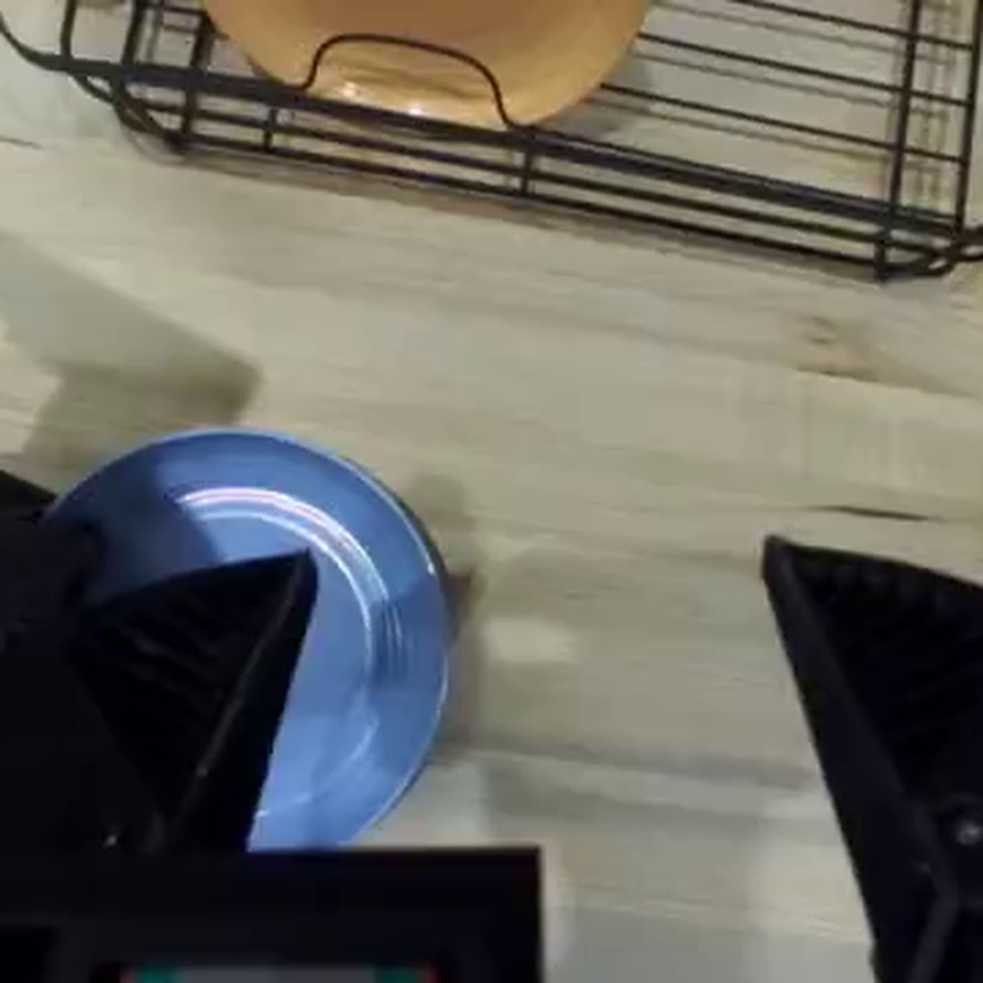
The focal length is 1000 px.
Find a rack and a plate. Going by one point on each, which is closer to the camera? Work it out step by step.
Rack: pixel (875, 135), depth ≈ 46.0 cm
Plate: pixel (547, 42), depth ≈ 39.7 cm
Compare the depths: 39.7 < 46.0
Closer to the camera: plate
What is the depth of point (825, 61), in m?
0.463
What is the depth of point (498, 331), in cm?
43.5
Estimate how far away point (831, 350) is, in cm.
44.6
